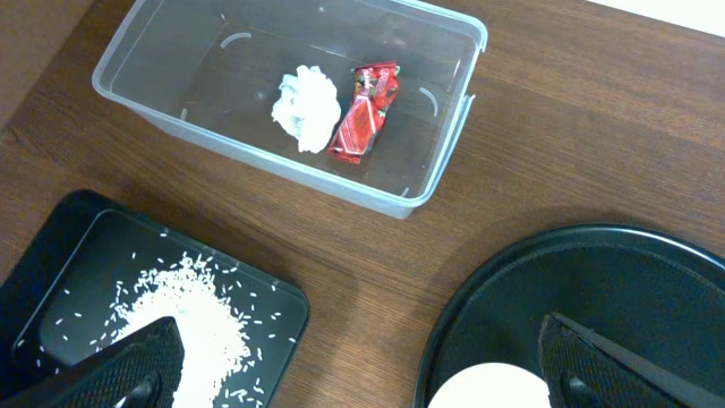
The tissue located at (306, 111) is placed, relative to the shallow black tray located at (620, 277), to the left in this shot.
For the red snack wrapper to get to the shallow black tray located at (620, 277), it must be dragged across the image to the right.
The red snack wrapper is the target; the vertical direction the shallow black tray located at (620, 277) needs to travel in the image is up.
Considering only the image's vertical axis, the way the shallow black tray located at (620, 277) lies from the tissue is down.
